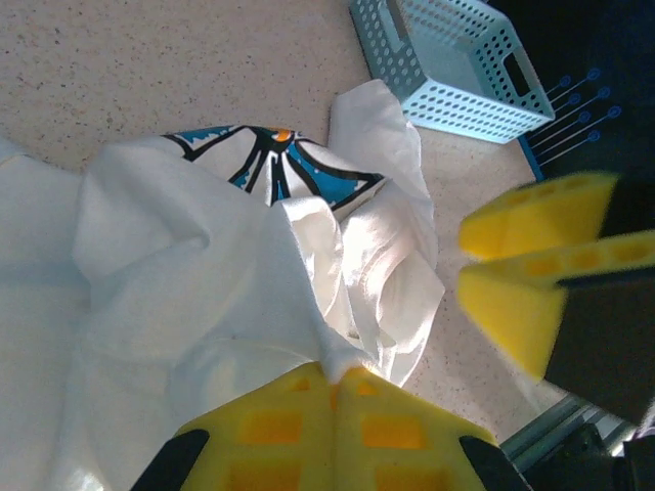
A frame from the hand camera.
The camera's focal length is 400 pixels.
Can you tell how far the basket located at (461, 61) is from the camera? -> About 67.5 cm.
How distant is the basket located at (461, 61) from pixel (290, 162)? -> Roughly 52.6 cm in a straight line.
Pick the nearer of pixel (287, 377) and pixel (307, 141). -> It's pixel (287, 377).
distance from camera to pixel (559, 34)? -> About 67.7 cm.
